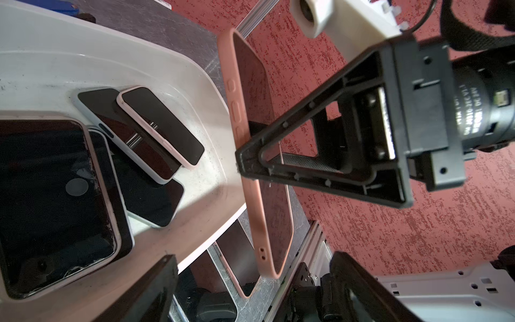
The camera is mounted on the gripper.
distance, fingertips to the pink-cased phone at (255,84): 4 inches
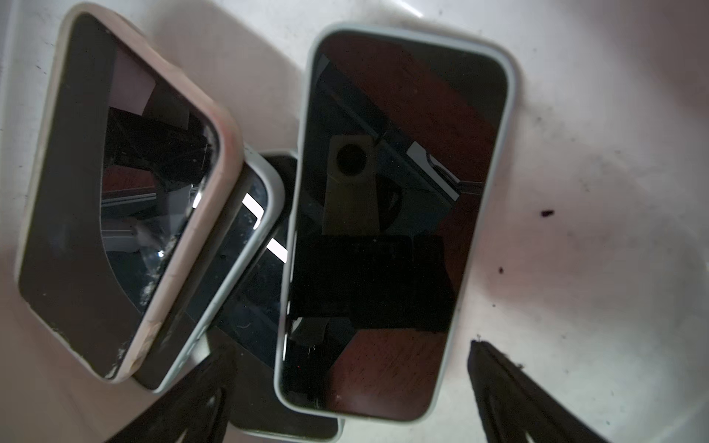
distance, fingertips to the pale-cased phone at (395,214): 2 inches
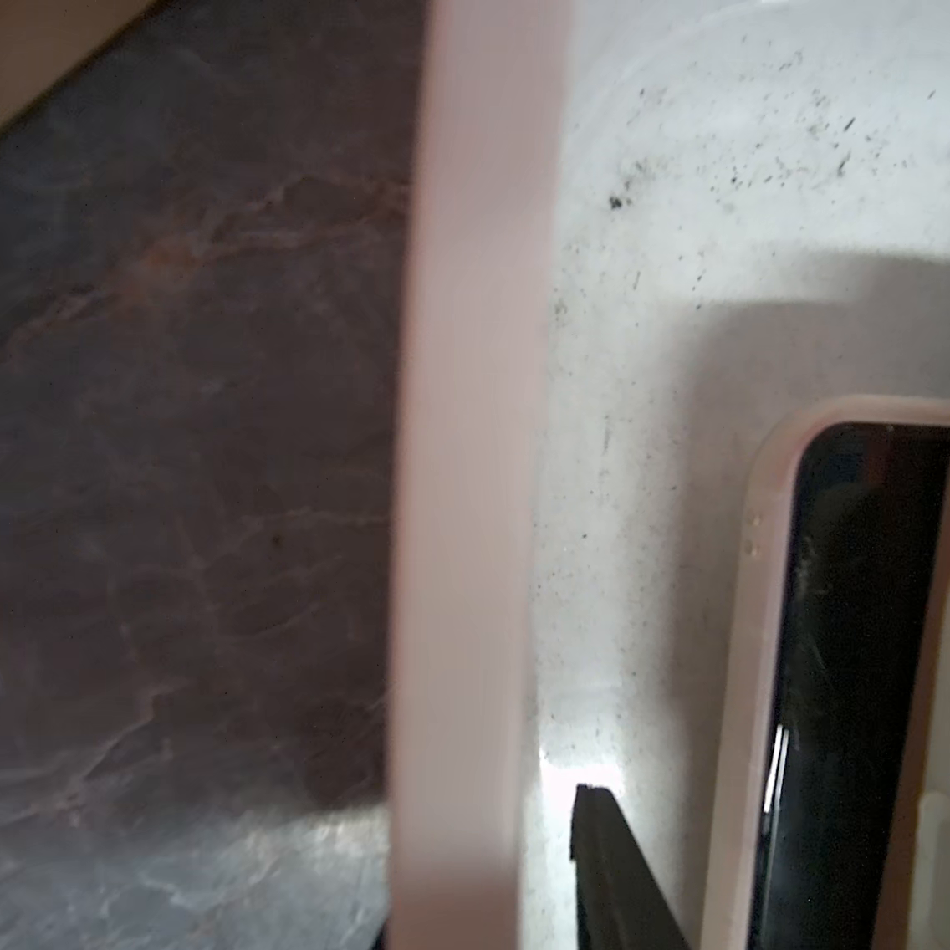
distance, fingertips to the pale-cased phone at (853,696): 2 inches
